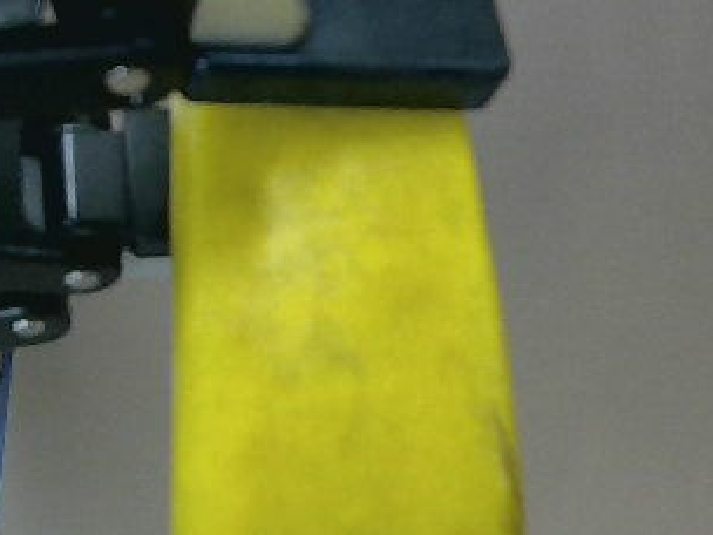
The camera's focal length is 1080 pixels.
Along the camera's viewing axis, point [336, 266] is 12 centimeters out.
Point [493, 170] lies at a distance from point [242, 132] of about 26 centimeters.
The camera is separated from point [500, 212] by 38 centimeters.
The estimated depth of point [493, 170] from the camera is 38 centimeters.
